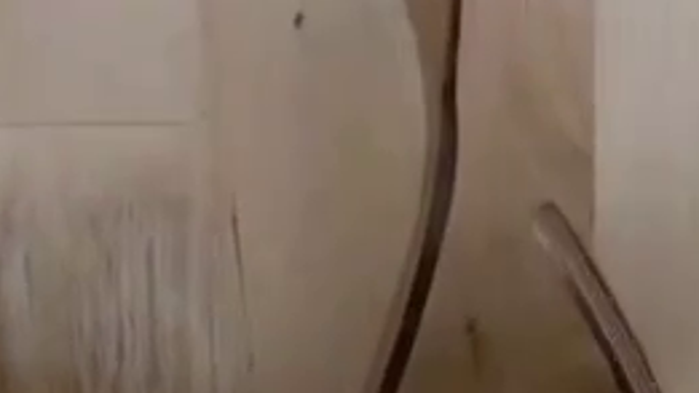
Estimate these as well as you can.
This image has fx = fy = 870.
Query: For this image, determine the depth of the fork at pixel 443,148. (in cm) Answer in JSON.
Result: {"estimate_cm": 11.0}
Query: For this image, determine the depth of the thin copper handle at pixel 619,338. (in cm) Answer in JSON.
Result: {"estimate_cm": 11.0}
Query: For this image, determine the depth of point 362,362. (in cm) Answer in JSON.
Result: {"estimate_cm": 11.3}
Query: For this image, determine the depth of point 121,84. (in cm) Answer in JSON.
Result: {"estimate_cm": 11.3}
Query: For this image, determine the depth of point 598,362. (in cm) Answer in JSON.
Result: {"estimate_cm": 11.0}
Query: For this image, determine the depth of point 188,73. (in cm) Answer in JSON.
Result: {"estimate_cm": 11.2}
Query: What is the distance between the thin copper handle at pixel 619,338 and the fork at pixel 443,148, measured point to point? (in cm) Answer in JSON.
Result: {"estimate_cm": 3.4}
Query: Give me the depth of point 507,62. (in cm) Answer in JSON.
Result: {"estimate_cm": 10.9}
